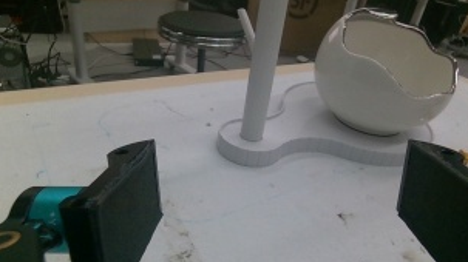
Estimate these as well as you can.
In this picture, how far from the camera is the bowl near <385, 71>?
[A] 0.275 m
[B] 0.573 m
A
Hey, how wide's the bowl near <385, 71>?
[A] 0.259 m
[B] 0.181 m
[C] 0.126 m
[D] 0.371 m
C
